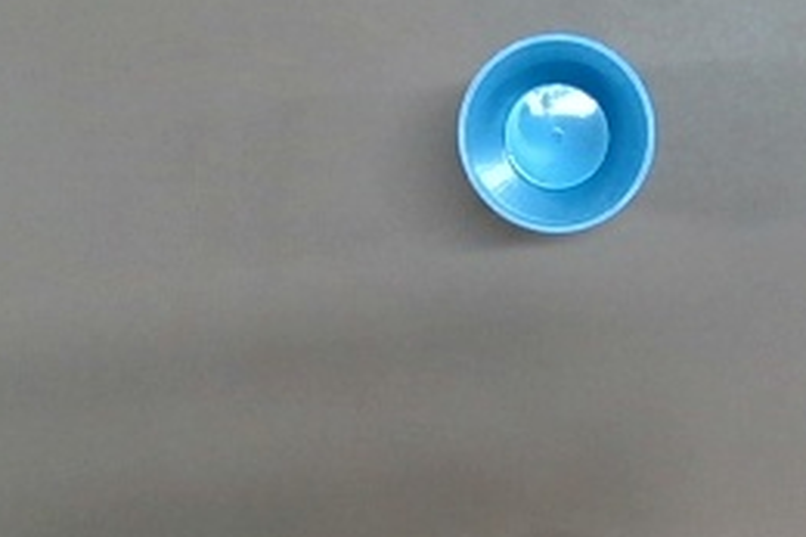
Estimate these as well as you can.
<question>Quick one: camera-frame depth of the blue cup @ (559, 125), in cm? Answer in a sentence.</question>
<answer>The camera is separated from the blue cup @ (559, 125) by 57.9 cm.</answer>
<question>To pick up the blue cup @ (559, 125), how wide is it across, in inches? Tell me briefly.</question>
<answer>In reality, the blue cup @ (559, 125) is 3.4 in wide.</answer>
